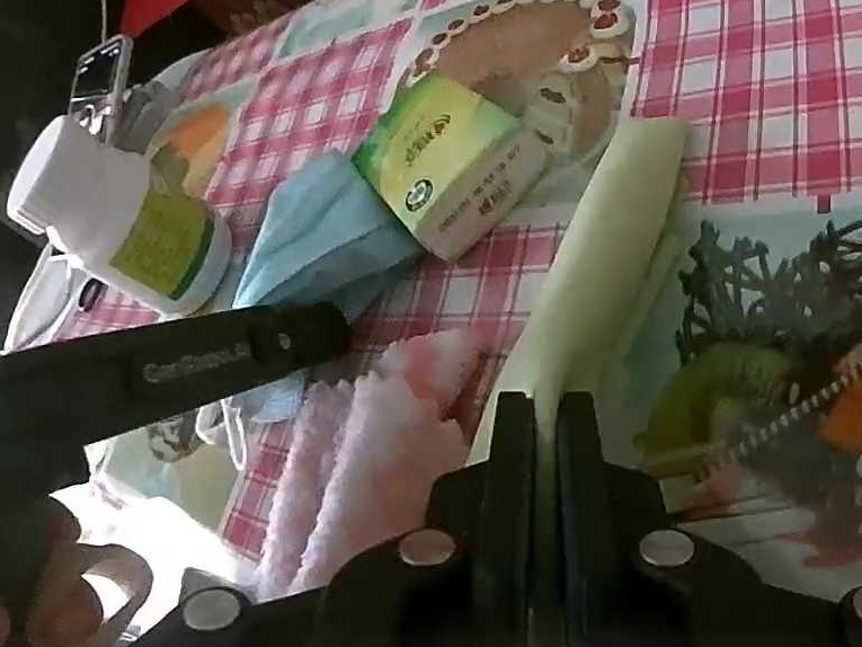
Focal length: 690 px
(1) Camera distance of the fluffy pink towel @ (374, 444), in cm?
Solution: 15.3 cm.
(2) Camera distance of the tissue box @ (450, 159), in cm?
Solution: 20.3 cm.
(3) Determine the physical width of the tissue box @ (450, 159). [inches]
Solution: 1.7 in.
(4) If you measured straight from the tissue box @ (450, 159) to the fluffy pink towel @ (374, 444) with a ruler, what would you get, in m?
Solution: 0.087 m.
